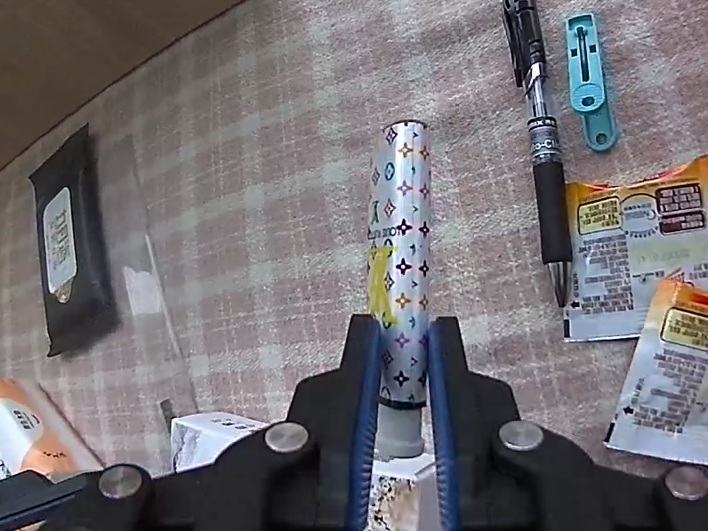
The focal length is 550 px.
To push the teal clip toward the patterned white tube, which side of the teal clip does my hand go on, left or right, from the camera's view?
right

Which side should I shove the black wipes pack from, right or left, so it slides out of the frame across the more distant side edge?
left

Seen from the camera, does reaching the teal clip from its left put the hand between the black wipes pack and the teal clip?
yes

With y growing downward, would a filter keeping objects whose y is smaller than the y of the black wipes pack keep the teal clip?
yes

